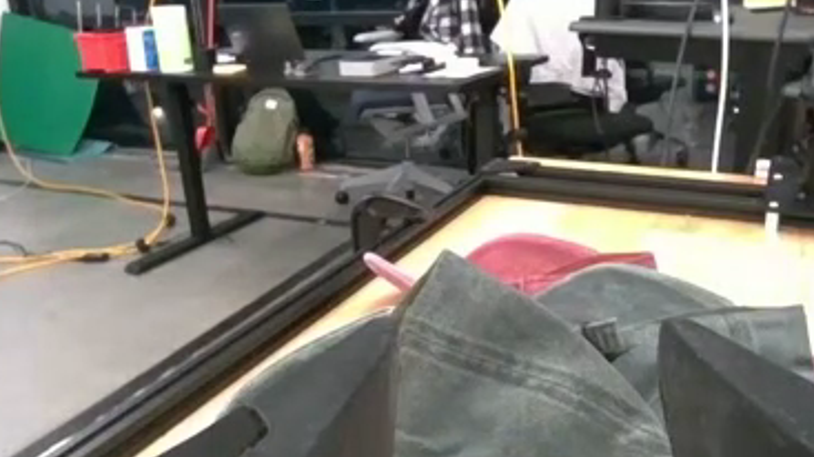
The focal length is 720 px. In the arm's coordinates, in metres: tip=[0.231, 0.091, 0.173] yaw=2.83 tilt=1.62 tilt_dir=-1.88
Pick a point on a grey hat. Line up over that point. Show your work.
Grey hat: pixel (517, 420)
Going straight down, the gripper lands: below the picture
Gap right in the picture ≈ 0.008 m
Gap up in the picture ≈ 0.167 m
Picture right, in the arm's axes = (cos(yaw), sin(yaw)) = (cos(2.83), sin(2.83)) = (-0.952, 0.307)
Picture up, in the arm's axes = (-sin(yaw), cos(yaw)) = (-0.307, -0.952)
Move = gap right × picture right + gap up × picture up = 0.008 × (-0.952, 0.307) + 0.167 × (-0.307, -0.952) = (-0.059, -0.157) m
Goal = tip + move = (0.231, 0.091) + (-0.059, -0.157) = (0.172, -0.066) m
Distance to move = √((-0.059)² + (-0.157)²) = 0.168 m
Already lined up (within 0.02 m)? 0.168 ≥ 0.02, so no
